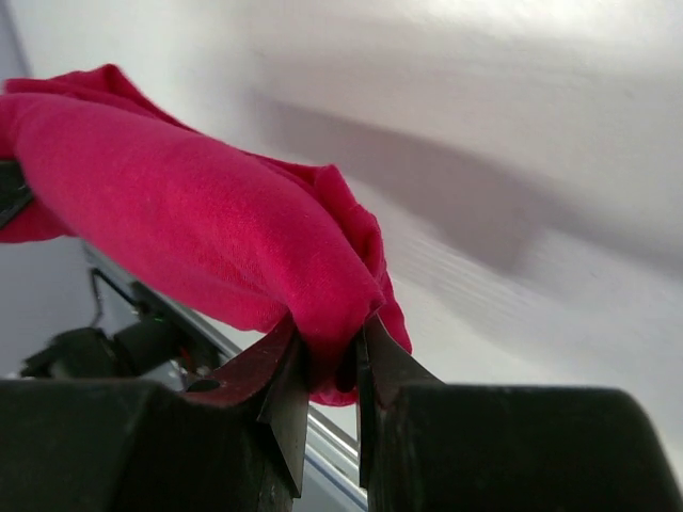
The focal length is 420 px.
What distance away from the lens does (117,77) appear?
222mm

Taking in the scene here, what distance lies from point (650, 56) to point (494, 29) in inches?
2.09

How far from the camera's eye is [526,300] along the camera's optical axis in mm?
191

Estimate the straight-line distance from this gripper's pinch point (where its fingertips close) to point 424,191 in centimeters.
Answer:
8.6

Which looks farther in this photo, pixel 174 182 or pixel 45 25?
pixel 45 25

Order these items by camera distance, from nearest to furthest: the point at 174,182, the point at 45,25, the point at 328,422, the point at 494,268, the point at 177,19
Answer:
the point at 174,182 < the point at 494,268 < the point at 177,19 < the point at 328,422 < the point at 45,25

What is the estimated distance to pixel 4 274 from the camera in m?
0.63

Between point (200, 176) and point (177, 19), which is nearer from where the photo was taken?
point (200, 176)

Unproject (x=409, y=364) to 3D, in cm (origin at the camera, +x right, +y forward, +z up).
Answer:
(1.2, 8.7, -2.3)

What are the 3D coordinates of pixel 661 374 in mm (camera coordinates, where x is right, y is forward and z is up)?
(123, 164, -48)

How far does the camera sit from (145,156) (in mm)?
153

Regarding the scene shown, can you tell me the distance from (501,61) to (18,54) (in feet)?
2.13

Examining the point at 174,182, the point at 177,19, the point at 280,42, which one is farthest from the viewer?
the point at 177,19

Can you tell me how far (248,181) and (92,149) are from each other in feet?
0.26

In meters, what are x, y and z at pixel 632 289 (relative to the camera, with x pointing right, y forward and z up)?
(0.108, 0.160, -0.014)

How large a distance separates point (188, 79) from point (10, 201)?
0.15 meters

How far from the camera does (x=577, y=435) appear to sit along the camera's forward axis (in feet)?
0.10

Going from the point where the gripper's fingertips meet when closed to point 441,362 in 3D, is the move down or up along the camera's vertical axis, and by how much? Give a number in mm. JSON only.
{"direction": "down", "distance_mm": 44}

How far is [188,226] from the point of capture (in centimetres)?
14.0

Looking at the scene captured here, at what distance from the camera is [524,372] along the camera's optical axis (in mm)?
207

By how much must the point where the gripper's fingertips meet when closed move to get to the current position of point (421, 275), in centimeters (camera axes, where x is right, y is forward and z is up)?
(4.4, 8.0, 0.7)

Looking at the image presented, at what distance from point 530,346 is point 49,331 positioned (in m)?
0.79

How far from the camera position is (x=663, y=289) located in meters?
0.15

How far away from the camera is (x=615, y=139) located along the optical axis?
14.5 centimetres

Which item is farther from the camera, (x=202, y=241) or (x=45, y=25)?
(x=45, y=25)

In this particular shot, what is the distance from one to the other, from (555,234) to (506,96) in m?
0.06

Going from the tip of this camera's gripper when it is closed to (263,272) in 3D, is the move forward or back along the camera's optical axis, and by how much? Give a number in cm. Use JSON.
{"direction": "back", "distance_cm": 2.2}
